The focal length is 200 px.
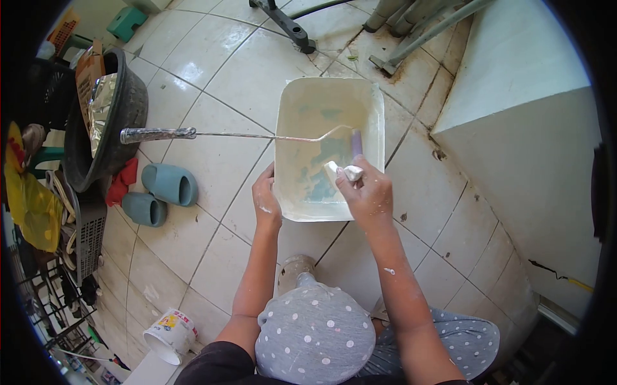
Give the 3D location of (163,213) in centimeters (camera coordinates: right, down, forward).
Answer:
(-47.9, 7.3, 53.9)

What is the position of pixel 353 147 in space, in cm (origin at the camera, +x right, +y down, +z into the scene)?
(12.4, -11.6, 49.6)

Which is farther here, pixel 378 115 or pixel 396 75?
pixel 396 75

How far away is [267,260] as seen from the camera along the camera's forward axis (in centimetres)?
35.6

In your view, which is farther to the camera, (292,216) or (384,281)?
(292,216)

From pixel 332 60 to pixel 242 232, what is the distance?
58.7 centimetres

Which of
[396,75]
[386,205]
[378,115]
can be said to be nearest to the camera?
[386,205]

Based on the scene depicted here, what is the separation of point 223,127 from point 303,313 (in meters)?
0.528

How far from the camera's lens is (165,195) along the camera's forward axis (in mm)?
477

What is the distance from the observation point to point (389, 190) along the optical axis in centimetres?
27.8

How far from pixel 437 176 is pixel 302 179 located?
0.426 m

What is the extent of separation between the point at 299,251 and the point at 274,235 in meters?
0.195

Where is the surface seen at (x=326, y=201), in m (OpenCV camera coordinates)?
(0.056, 0.025, 0.525)

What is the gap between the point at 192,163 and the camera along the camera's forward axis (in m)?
0.540

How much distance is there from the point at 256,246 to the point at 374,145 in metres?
0.330

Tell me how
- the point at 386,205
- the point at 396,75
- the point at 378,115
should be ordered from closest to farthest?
the point at 386,205 < the point at 378,115 < the point at 396,75

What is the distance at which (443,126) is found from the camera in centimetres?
44.2

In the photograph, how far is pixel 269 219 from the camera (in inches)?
13.93

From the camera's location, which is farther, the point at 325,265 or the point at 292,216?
the point at 325,265

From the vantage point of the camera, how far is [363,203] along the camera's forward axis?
28.5 centimetres

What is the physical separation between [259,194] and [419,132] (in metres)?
0.500

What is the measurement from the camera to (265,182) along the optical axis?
0.369m

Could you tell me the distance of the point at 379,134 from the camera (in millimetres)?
395
